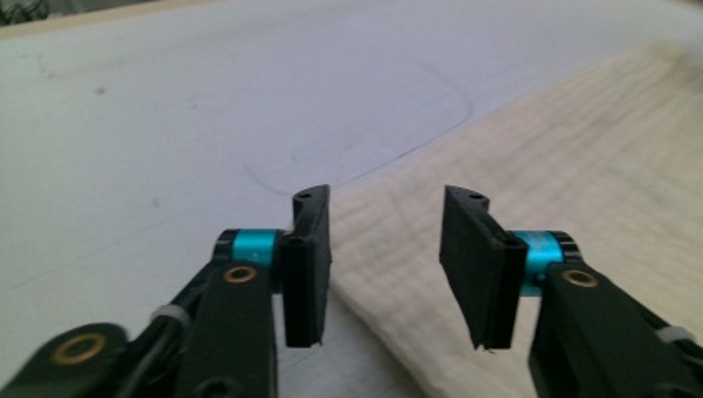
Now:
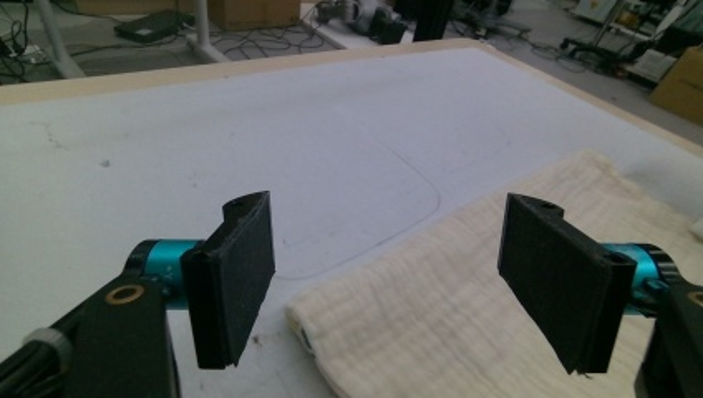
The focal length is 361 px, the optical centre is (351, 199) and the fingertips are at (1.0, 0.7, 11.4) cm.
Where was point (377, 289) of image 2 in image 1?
[397, 198]
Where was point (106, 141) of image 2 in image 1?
[101, 69]
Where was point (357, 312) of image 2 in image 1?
[374, 222]
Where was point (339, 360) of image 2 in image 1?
[353, 274]
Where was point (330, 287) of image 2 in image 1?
[343, 197]
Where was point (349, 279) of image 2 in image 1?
[365, 187]
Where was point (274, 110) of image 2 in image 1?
[280, 27]
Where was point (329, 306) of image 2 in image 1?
[341, 216]
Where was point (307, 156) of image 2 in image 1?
[317, 72]
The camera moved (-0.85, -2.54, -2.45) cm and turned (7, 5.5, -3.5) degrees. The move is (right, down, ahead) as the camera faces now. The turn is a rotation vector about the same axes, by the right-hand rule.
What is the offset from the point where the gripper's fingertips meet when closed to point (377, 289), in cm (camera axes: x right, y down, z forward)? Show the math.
Same point in image 1: (397, 198)
Lens distortion: small
Corrected for the turn = (397, 198) rotated by (-7, -5.5, 3.5) degrees = (361, 244)
Parallax in y = 244 - 289 = -45 px
Pixels from centre = 244 - 199 = 45 px
Depth = (focal length * move down - pixels from centre * move ahead) / parallax = (361 * (-2.54) - 45 * (-2.45)) / (-45) = (-916.94 - (-110.25)) / (-45) = -806.69 / (-45) = 17.9 cm
Right of the camera = (x - centre x) * depth / focal length = (377 - 351) * 17.9 / 361 = 1.3 cm
Down from the camera = (y - centre y) * depth / focal length = (289 - 199) * 17.9 / 361 = 4.5 cm
Offset = (right, down, depth) - fingertips = (1.3, 4.5, 17.9) - (1.0, 0.7, 11.4) = (0.3, 3.8, 6.5) cm
Would the fingertips close on that exact spot? no
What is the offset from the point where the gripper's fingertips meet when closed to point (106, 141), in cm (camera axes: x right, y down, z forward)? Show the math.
Same point in image 1: (101, 69)
Lens distortion: small
Corrected for the turn = (101, 69) rotated by (-7, -5.5, 3.5) degrees = (65, 93)
Parallax in y = 93 - 141 = -48 px
Pixels from centre = 93 - 199 = -106 px
Depth = (focal length * move down - pixels from centre * move ahead) / parallax = (361 * (-2.54) - (-106) * (-2.45)) / (-48) = (-916.94 - 259.7) / (-48) = -1176.64 / (-48) = 24.5 cm
Right of the camera ≈ -16.8 cm
Down from the camera ≈ -4.0 cm
Offset = (right, down, depth) - fingertips = (-16.8, -4.0, 24.5) - (1.0, 0.7, 11.4) = (-17.8, -4.7, 13.1) cm
Would the fingertips close on that exact spot? no
